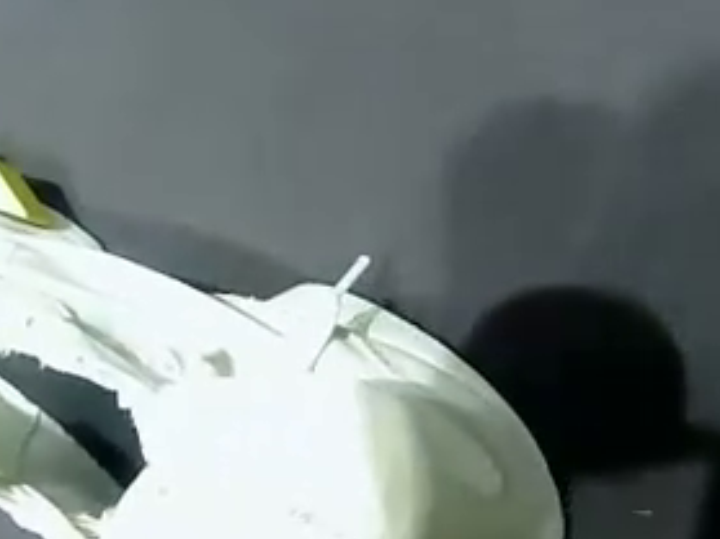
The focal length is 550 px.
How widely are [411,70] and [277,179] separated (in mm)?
63

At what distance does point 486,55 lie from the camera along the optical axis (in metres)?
0.18

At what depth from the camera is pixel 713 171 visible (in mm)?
152

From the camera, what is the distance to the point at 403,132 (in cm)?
18.7

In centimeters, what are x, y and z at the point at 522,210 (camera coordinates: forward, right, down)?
(17.2, 5.2, -2.0)

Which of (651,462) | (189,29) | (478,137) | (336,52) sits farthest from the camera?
(189,29)

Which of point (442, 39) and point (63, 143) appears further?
point (63, 143)

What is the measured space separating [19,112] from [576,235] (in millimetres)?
291

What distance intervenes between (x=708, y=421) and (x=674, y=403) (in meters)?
0.01

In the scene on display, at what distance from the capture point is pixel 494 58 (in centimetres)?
18.0

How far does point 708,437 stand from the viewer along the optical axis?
0.472 ft

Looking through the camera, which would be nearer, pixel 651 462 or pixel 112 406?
pixel 651 462

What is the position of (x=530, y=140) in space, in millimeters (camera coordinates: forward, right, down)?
(173, 56, -44)

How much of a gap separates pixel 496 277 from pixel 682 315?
0.06 metres

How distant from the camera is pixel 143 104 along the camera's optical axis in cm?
22.7

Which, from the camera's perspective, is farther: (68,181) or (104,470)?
(68,181)

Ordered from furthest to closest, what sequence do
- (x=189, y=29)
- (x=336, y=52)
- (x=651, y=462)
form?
1. (x=189, y=29)
2. (x=336, y=52)
3. (x=651, y=462)

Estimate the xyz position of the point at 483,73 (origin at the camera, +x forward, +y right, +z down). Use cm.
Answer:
(18.0, 4.2, -7.0)

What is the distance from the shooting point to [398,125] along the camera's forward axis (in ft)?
0.62

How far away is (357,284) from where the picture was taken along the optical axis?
18.7cm

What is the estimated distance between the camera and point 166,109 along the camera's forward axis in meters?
0.22

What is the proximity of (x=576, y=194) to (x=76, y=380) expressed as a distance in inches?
8.73

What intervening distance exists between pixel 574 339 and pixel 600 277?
0.071ft
